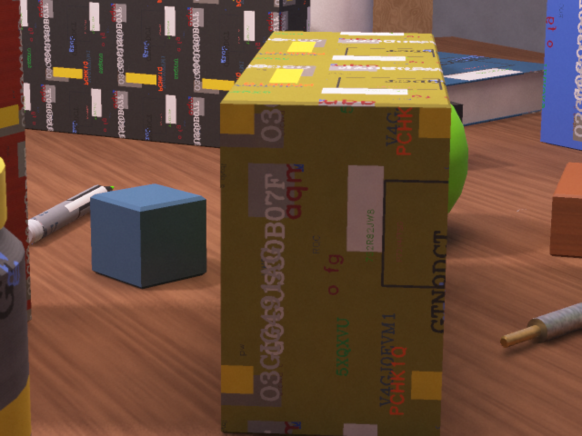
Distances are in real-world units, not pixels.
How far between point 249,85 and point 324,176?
1.61 inches

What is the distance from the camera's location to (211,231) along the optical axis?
0.630 m

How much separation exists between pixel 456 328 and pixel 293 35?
0.407 feet

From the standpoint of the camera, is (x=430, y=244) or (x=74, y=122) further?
(x=74, y=122)

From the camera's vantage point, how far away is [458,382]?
44.6 centimetres

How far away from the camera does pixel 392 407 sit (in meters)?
0.398

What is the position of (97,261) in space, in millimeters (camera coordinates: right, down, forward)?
(-75, 17, 558)

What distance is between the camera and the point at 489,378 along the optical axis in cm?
45.0

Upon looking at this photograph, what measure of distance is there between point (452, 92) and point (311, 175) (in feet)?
1.681

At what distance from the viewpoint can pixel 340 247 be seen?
388 mm

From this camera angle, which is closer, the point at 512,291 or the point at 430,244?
the point at 430,244

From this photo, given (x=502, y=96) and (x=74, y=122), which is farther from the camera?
(x=502, y=96)

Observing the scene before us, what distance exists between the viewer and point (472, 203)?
0.688 meters

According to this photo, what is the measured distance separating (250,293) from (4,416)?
12.0 centimetres

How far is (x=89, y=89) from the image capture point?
847 millimetres

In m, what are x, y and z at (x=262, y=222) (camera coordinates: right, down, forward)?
(-0.008, 0.001, 0.388)

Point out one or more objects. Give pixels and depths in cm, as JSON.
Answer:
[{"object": "box", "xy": [335, 236], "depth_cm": 38.8}, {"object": "cube", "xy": [148, 235], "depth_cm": 53.8}]

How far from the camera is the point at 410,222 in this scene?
386 mm
